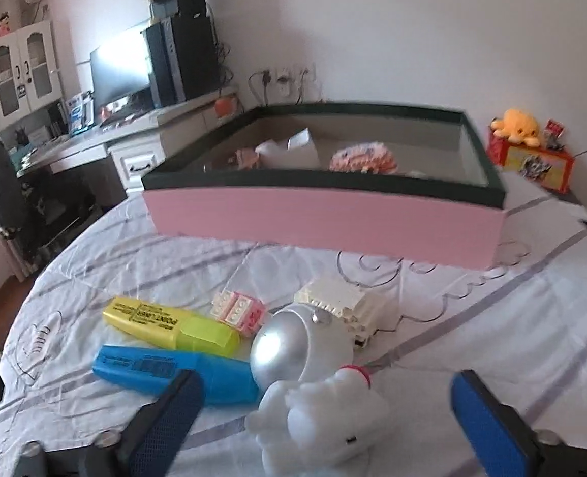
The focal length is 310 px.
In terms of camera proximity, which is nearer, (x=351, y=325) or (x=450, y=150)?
(x=351, y=325)

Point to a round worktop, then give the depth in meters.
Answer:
(560, 345), 0.117 meters

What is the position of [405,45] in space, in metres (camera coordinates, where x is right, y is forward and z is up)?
(0.402, 1.001, 0.776)

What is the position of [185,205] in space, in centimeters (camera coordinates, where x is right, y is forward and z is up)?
(-8.7, 24.3, 2.9)

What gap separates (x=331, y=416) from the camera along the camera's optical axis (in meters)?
0.08

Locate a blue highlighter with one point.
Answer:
(168, 370)

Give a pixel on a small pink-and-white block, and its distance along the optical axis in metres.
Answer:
[240,312], 0.154 metres

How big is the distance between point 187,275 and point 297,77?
1241mm

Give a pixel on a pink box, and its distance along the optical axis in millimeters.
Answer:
[326,223], 207 millimeters

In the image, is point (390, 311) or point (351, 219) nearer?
point (390, 311)

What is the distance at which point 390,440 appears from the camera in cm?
10.3

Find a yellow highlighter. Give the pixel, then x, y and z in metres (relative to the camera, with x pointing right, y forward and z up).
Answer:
(168, 325), at (-0.070, 0.161, -0.046)

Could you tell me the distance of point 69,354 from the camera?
16.4cm

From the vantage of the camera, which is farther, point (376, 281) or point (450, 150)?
point (450, 150)

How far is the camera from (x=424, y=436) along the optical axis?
0.10 m

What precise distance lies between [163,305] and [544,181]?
4.096 feet

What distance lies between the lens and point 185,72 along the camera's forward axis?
1.05 m

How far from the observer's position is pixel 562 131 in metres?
0.87

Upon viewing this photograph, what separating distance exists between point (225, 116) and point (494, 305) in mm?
1167

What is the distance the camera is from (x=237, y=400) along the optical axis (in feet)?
0.41

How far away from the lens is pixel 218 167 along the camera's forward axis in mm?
338

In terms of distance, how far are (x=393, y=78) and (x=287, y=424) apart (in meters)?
1.29
